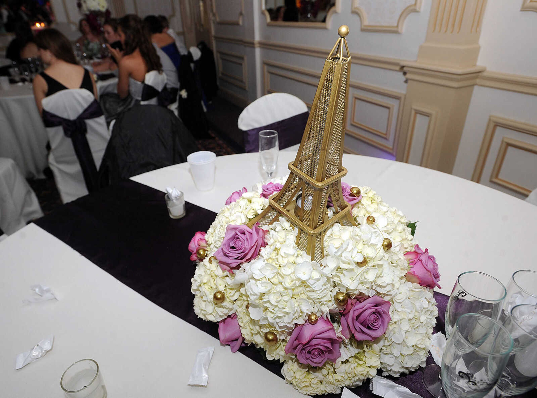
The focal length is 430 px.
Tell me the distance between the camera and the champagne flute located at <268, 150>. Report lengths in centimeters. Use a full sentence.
The depth at the champagne flute located at <268, 150> is 100.3 centimetres.
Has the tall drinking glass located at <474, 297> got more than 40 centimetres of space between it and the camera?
Yes.
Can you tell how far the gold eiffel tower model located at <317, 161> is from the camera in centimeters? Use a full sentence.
In this image, the depth of the gold eiffel tower model located at <317, 161> is roughly 62.5 centimetres.
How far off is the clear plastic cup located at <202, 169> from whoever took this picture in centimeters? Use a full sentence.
The distance from the camera to the clear plastic cup located at <202, 169> is 102.8 centimetres.
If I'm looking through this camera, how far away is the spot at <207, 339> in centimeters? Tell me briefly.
The spot at <207, 339> is at a depth of 68.3 centimetres.
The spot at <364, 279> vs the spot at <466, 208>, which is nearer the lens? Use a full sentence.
Measured from the camera, the closer of the spot at <364, 279> and the spot at <466, 208> is the spot at <364, 279>.
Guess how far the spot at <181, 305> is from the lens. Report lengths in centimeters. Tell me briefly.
The depth of the spot at <181, 305> is 73.9 centimetres.
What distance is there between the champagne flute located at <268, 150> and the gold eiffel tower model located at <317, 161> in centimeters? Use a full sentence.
In the real scene, the champagne flute located at <268, 150> and the gold eiffel tower model located at <317, 161> are separated by 38.8 centimetres, point to point.
